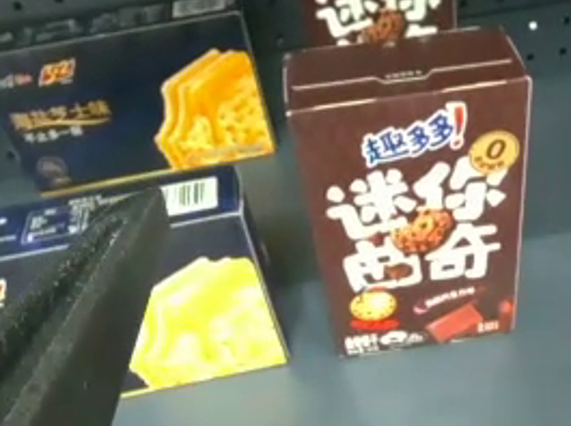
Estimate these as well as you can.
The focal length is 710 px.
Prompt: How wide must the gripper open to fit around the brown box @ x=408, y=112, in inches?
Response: I'd put it at 3.5 inches.

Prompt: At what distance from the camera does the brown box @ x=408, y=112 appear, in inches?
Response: It's 10.3 inches away.

